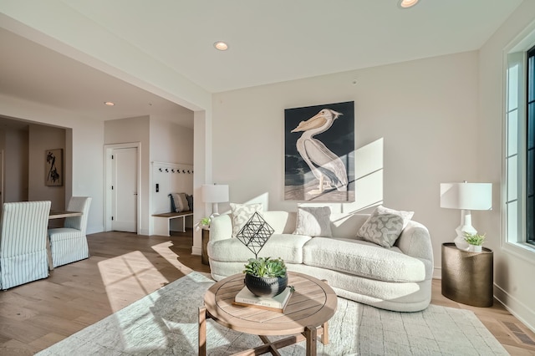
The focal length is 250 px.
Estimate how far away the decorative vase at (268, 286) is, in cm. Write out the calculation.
Opposite edges: (244, 283), (287, 285)
Physical size ≈ 27.5 cm
Size in pixels = √((287 − 244)² + (285 − 283)²) = 43 px
Distance from the camera = focal length × physical size / size in pixels = 250 × 27.5 / 43 = 159.9 cm
